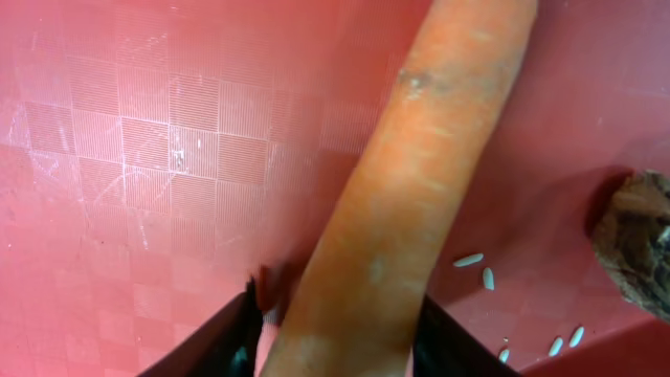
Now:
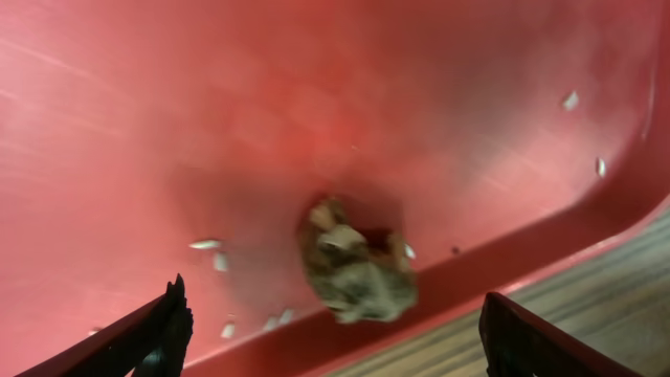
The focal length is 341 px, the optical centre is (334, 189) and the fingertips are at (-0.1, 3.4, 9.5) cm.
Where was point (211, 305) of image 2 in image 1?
[482, 330]
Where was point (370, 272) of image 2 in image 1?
out of view
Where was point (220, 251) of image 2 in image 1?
[488, 267]
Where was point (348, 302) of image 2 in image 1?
out of view
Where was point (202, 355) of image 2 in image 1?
out of view
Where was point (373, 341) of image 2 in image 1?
out of view
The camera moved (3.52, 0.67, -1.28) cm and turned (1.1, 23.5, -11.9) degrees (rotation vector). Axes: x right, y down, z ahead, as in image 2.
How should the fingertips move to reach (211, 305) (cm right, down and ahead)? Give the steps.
Same point in image 1: (482, 330)
Lens distortion: small
With the camera's turn undone = (482, 330) rotated by (-1.1, -23.5, 11.9) degrees = (305, 340)
Shift in x = 305 − 211 = 94 px
Pixels from centre = 305 − 334 = -29 px
Depth = (focal length × move right − pixels from centre × move ahead) / shift = (341 × 3.52 − (-29) × (-1.28)) / 94 = (1200.32 − 37.12) / 94 = 1163.2 / 94 = 12.4 cm
Right of the camera = (x − centre x) × depth / focal length = (211 − 334) × 12.4 / 341 = -4.5 cm
Down from the camera = (y − centre y) × depth / focal length = (305 − 189) × 12.4 / 341 = 4.2 cm
From the fingertips = (right, down, depth) − fingertips = (-4.5, 4.2, 12.4) − (-0.1, 3.4, 9.5) = (-4.4, 0.8, 2.9) cm
Would the fingertips close on that exact spot? no
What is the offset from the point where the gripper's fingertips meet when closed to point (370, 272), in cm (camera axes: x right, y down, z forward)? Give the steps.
Same point in image 1: out of view, so can't triangulate
Depth ≈ 10.3 cm
Right of the camera = (x − centre x) × depth / focal length = (370 − 334) × 10.3 / 341 = 1.1 cm
Down from the camera = (y − centre y) × depth / focal length = (272 − 189) × 10.3 / 341 = 2.5 cm
From the fingertips = (right, down, depth) − fingertips = (1.1, 2.5, 10.3) − (-0.1, 3.4, 9.5) = (1.2, -0.9, 0.8) cm
Would the fingertips close on that exact spot? maybe
